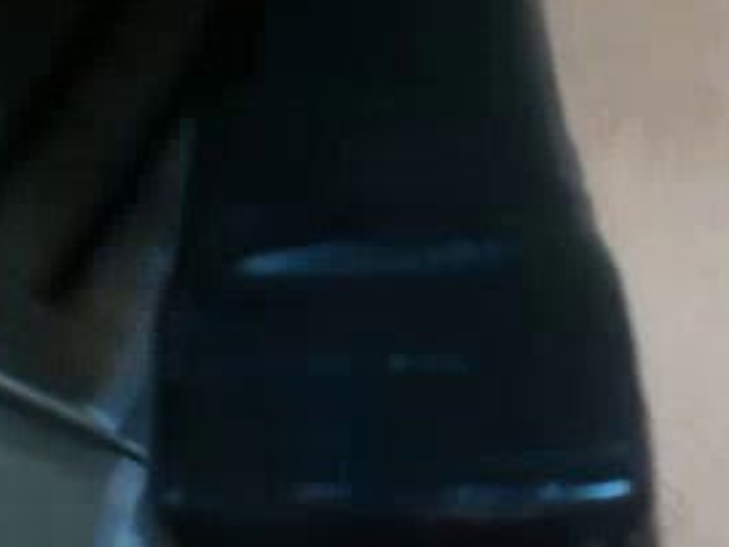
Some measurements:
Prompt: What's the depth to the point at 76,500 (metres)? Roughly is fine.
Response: About 0.20 metres

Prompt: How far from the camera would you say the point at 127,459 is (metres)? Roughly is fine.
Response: About 0.20 metres

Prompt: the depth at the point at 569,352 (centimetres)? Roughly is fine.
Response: About 9 centimetres

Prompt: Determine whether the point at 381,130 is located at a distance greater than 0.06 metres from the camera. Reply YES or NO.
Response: YES

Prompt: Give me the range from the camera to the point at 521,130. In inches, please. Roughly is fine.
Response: About 4 inches

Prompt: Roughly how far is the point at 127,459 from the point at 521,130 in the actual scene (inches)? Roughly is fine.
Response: About 4 inches

